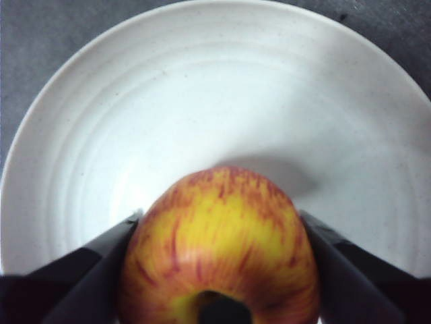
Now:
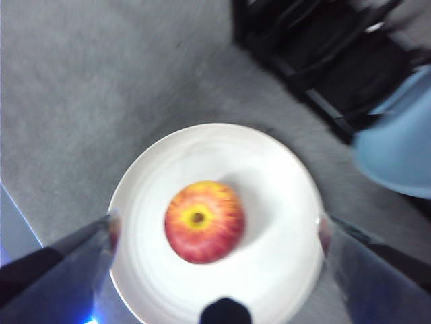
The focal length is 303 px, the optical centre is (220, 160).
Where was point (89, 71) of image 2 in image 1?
out of view
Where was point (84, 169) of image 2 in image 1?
out of view
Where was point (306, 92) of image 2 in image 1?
out of view
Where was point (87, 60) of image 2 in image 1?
out of view
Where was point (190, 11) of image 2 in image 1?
out of view
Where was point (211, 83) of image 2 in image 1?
out of view
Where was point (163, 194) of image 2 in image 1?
[117, 161]
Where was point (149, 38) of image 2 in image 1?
out of view
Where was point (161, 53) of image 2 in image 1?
out of view
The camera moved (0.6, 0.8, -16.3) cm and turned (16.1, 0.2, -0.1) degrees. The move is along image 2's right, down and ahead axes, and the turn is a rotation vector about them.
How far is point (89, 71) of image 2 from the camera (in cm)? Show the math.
In image 1: out of view, so can't triangulate
Depth by eye ≈ 35.7 cm
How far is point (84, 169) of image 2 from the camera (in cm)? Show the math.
In image 1: out of view, so can't triangulate
Depth by eye ≈ 32.9 cm
